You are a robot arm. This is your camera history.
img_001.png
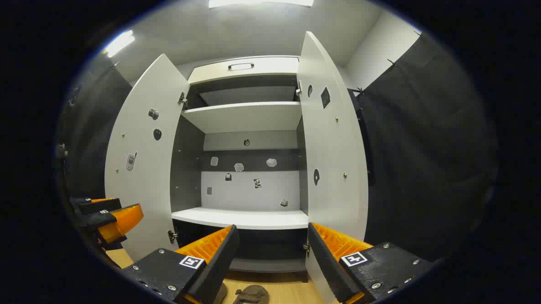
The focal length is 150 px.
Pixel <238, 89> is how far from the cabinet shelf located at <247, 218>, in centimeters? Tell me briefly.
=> Best guess: 64.3 centimetres.
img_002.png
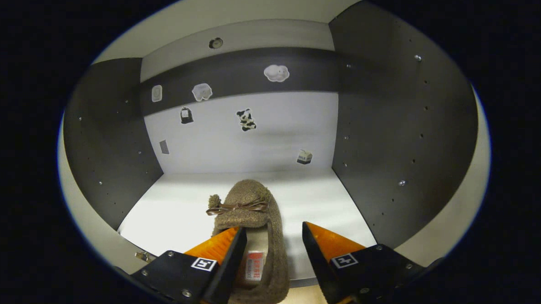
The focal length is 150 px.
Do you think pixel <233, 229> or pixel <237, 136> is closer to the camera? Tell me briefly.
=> It looks like pixel <233, 229> is nearer.
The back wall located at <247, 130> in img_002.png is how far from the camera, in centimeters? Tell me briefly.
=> The back wall located at <247, 130> in img_002.png sits about 31.8 centimetres away.
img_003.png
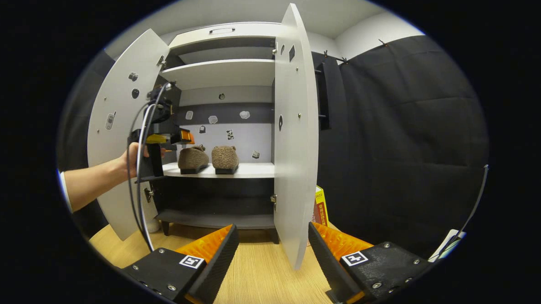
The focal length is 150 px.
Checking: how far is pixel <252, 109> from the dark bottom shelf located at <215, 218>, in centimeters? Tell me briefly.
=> ~59.4 centimetres
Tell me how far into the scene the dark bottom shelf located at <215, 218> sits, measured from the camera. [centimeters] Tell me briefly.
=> The depth is 44.5 centimetres.
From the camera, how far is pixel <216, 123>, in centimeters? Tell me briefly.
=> Approximately 69.4 centimetres.
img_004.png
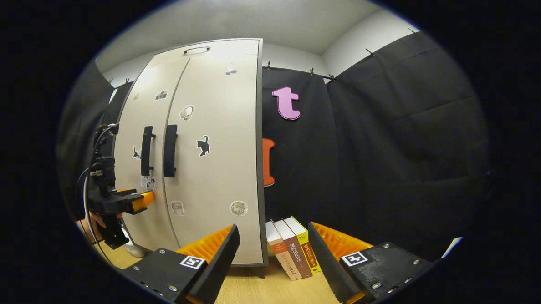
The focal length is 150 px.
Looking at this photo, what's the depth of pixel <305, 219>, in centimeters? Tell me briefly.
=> That's 84.7 centimetres.
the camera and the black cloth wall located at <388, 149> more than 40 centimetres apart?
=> Yes.
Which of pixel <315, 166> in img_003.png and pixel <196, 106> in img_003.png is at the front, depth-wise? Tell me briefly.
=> It looks like pixel <315, 166> in img_003.png is nearer.
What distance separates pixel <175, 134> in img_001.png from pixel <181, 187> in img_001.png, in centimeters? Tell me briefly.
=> About 24.2 centimetres, straight-line.
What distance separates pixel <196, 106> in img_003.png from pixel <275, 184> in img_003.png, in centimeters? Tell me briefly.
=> Somewhere around 60.8 centimetres.
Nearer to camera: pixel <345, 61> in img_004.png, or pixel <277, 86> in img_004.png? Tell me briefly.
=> Pixel <277, 86> in img_004.png is in front.
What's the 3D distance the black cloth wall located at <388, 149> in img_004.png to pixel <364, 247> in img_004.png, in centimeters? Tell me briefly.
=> Best guess: 84.9 centimetres.
